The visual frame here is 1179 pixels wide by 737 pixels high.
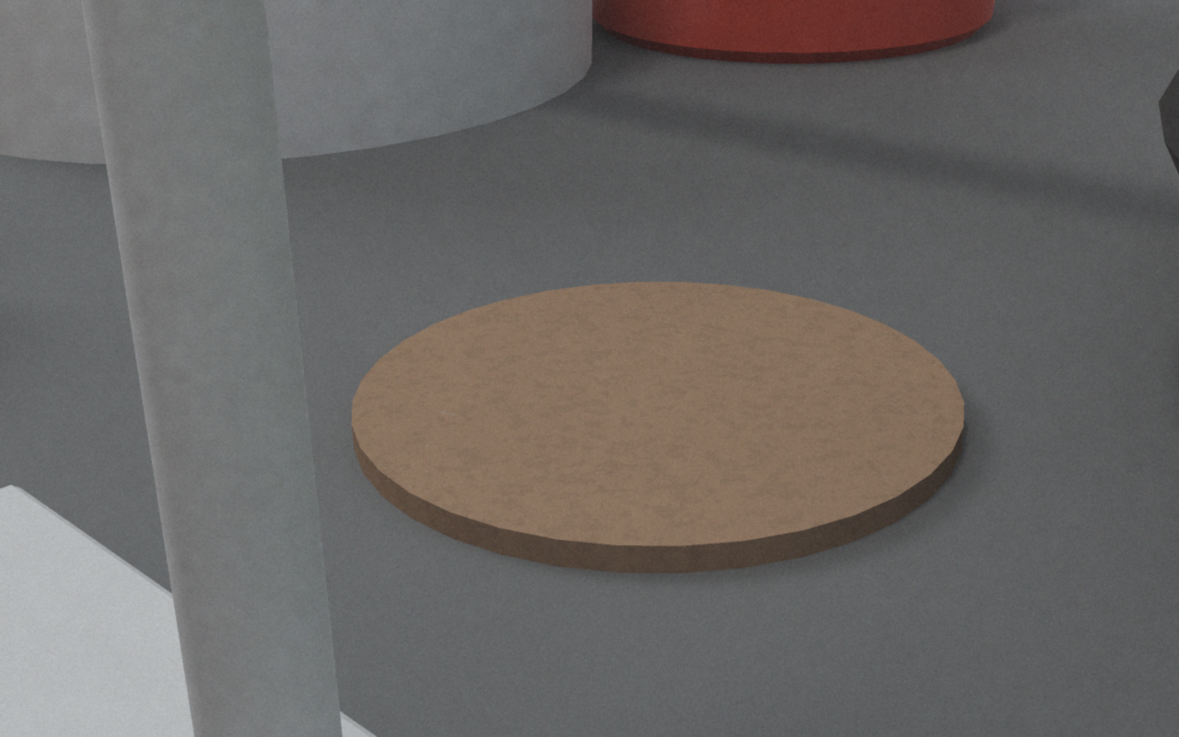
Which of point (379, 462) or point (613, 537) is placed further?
point (379, 462)

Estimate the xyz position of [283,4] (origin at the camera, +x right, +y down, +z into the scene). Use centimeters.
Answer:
(-6.9, -8.2, 35.5)

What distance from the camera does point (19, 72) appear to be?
1.196 feet

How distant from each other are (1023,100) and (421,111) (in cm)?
15.4

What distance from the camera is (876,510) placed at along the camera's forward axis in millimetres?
206

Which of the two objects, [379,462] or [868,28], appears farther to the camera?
[868,28]

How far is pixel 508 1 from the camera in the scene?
38.9 cm

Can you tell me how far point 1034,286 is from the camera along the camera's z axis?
11.25 inches

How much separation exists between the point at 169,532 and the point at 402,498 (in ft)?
0.299

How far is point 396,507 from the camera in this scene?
8.50 inches

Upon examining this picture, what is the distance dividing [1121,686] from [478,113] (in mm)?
253

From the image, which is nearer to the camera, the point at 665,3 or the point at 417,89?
the point at 417,89

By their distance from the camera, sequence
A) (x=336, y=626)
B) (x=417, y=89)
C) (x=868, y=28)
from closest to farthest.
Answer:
1. (x=336, y=626)
2. (x=417, y=89)
3. (x=868, y=28)

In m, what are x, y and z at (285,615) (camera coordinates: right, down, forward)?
(-0.024, 0.020, 0.125)

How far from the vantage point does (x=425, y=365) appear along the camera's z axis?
25.0cm

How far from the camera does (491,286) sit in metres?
0.291

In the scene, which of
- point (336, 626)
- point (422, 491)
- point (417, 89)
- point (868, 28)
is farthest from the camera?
point (868, 28)

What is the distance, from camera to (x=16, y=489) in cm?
19.8

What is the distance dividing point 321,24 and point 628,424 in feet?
0.562

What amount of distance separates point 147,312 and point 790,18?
1.138 ft

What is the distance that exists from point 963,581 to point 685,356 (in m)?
0.069

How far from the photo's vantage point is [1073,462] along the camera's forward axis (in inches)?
8.80

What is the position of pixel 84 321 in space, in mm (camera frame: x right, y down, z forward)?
(-90, -8, 280)
